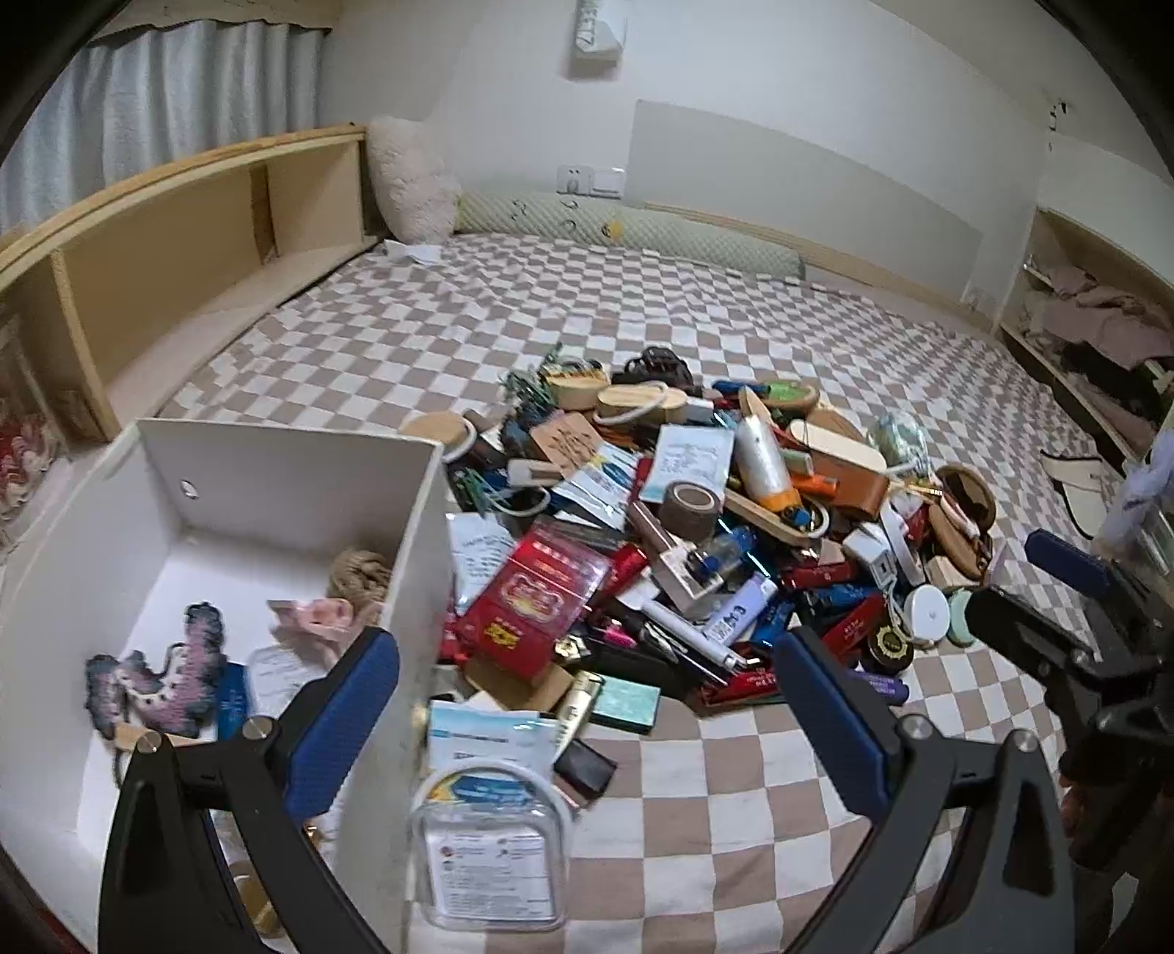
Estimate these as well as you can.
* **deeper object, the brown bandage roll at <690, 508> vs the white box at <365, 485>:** The brown bandage roll
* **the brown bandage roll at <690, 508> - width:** 1.5 in
